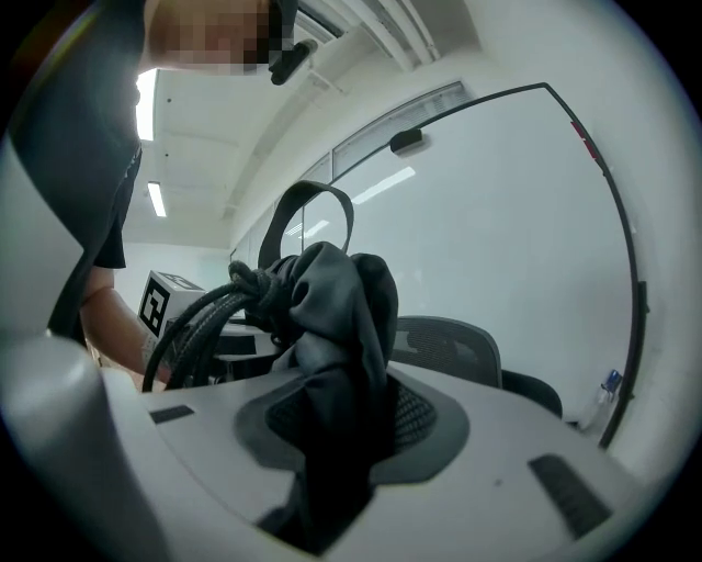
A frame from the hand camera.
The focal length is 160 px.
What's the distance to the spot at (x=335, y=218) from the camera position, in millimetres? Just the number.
705
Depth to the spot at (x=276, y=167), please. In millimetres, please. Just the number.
1923
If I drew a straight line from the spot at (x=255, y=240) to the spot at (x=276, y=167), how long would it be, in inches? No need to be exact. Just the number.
48
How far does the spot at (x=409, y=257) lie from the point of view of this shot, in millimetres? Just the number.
460
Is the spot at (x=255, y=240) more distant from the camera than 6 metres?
no
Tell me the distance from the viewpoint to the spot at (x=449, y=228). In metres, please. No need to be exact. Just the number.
0.38
